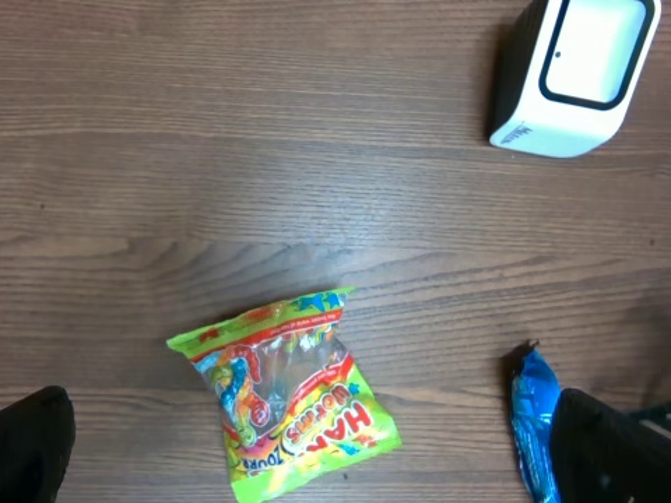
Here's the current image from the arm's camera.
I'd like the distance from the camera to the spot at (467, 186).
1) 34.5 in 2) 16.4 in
2) 16.4 in
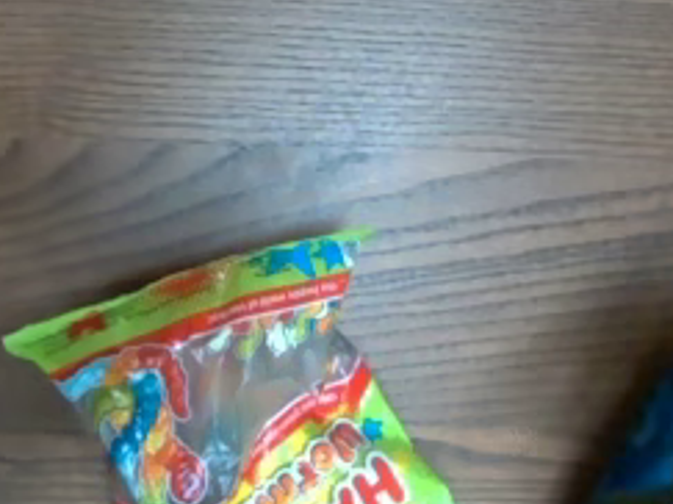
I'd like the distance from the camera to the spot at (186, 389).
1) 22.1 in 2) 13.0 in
2) 13.0 in
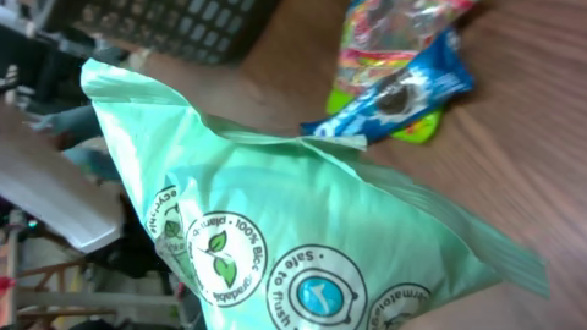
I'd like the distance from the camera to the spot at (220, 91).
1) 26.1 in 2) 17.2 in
1) 26.1 in
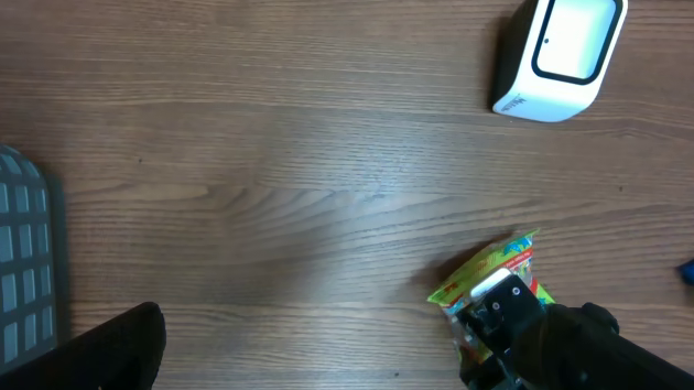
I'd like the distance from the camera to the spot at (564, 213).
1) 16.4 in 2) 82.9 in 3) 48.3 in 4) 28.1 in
1) 16.4 in
